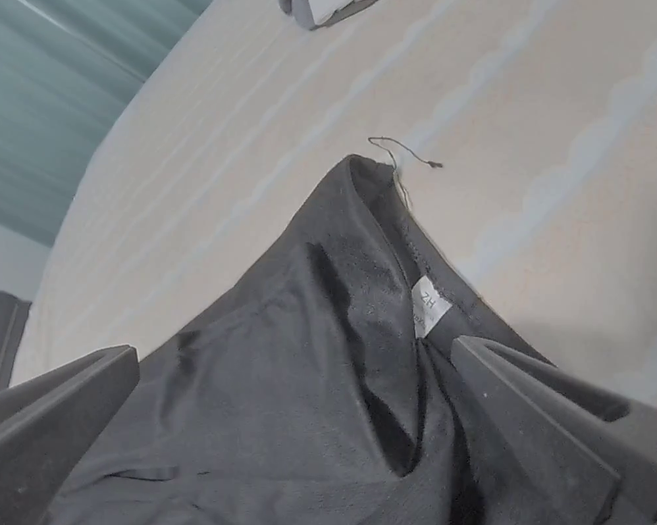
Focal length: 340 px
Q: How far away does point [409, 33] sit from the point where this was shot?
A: 21.1 centimetres
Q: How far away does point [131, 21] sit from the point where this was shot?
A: 108.8 centimetres
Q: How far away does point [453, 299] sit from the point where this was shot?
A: 14.6 centimetres
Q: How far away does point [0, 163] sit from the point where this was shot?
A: 141.9 centimetres
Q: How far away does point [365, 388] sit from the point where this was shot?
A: 14.1 centimetres
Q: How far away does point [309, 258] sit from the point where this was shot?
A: 17.3 centimetres
